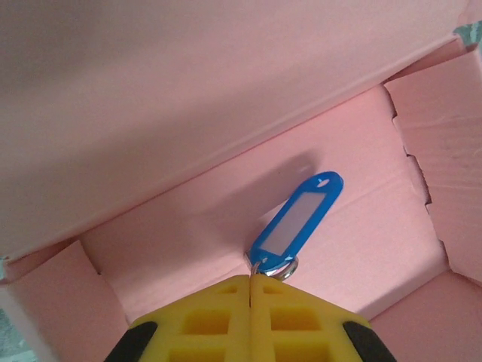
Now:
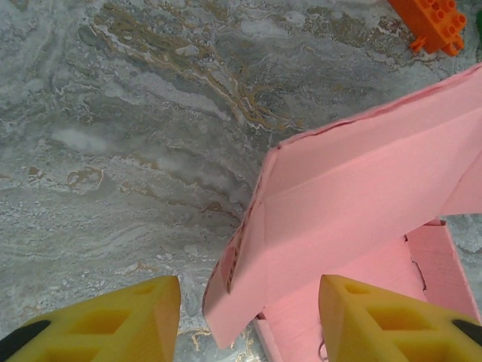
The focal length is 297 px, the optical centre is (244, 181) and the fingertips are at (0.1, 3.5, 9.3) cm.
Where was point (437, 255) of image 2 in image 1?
[453, 130]
